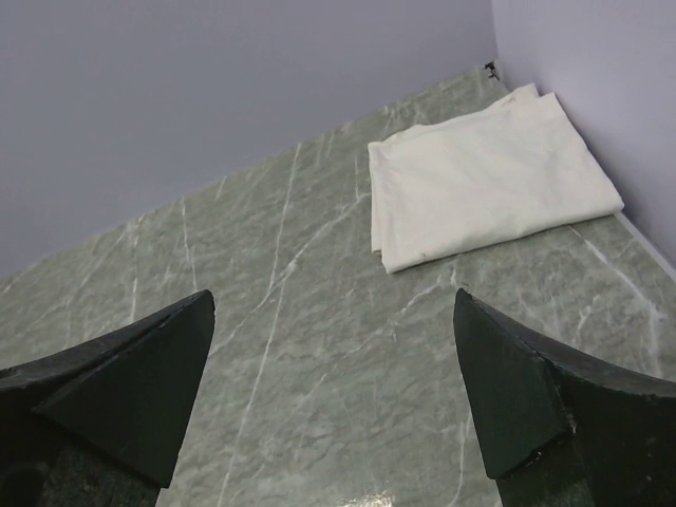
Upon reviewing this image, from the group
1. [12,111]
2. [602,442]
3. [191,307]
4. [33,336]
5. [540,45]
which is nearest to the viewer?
[602,442]

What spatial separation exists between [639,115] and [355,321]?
34.5 cm

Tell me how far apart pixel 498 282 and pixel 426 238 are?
0.306ft

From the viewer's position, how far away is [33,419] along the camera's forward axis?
6.5 centimetres

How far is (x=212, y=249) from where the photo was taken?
0.642m

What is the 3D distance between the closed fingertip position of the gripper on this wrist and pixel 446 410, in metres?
0.279

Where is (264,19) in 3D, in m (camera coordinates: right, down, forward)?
(-0.118, -0.333, 0.590)

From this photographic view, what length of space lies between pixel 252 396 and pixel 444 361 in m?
0.214

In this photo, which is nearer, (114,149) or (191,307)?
(191,307)

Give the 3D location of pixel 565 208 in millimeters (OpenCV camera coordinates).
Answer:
(232, -45, 436)

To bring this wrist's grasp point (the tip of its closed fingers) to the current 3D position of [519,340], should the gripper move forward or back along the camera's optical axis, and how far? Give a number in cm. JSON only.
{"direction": "back", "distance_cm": 5.2}

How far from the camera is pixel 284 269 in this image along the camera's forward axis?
0.560 m

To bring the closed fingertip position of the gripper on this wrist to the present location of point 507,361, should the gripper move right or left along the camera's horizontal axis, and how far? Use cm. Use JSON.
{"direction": "right", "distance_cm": 4.4}

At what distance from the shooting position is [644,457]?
0.056 meters

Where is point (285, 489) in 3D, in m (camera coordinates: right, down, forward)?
(-0.057, 0.224, 0.388)

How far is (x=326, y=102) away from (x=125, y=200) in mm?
413

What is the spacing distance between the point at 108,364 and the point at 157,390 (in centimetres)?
2.4

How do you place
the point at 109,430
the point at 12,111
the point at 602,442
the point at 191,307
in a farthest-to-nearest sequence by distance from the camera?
1. the point at 12,111
2. the point at 191,307
3. the point at 109,430
4. the point at 602,442

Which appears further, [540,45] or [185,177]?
[185,177]

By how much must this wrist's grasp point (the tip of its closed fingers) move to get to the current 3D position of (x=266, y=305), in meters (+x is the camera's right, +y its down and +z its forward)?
(-0.097, 0.051, 0.383)

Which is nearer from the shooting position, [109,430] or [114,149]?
[109,430]

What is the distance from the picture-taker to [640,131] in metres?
0.389

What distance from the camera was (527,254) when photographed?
44.4 centimetres

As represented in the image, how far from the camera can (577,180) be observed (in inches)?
17.74

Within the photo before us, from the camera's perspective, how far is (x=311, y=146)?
2.347 ft

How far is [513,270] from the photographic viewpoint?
437 mm

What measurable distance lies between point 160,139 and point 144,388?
68.6 cm
